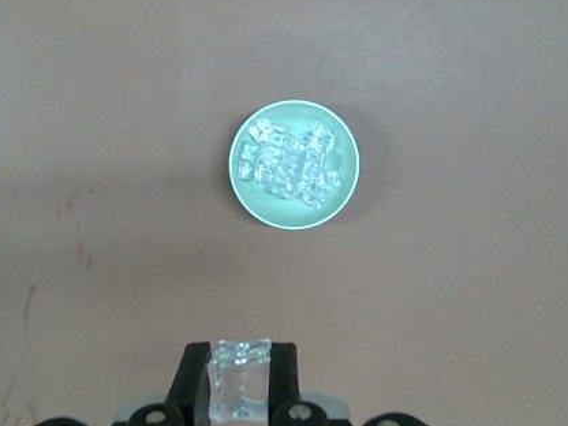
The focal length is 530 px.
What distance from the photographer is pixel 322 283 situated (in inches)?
24.55

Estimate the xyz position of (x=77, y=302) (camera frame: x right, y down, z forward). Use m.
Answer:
(-0.244, 0.105, 0.624)

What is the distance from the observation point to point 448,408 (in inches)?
25.94

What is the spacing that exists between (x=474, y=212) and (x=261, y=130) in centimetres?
26.2

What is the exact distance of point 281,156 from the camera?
570 mm

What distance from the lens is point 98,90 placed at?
1.883 feet

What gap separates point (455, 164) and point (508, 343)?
0.746 feet

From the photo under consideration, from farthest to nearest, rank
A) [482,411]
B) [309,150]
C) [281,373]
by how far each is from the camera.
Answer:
[482,411] > [309,150] > [281,373]

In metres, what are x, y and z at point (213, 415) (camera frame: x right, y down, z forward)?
(-0.020, 0.057, 0.151)

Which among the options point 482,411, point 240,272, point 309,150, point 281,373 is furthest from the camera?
point 482,411

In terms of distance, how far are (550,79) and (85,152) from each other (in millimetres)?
526

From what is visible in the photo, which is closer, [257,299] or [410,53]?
[410,53]

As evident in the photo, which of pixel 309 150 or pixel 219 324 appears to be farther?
pixel 219 324

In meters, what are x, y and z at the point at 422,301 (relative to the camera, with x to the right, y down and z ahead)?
(0.162, 0.103, 0.630)

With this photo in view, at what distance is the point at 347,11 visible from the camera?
0.561 m

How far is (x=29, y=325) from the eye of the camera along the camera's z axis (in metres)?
0.629

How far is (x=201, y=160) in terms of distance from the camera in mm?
592

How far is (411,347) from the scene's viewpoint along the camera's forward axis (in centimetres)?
64.2

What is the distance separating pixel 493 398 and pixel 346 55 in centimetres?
44.7

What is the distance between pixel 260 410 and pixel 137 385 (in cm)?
55.1

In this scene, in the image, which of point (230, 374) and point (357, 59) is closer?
point (230, 374)

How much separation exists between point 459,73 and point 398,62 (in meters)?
0.069

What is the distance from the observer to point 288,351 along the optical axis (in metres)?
0.153
